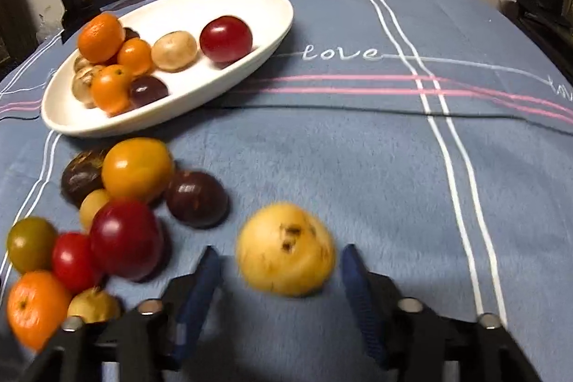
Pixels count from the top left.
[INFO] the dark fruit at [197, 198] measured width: 3 cm
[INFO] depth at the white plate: 25 cm
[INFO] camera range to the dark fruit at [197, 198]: 13 cm
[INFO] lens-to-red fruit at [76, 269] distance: 11 cm
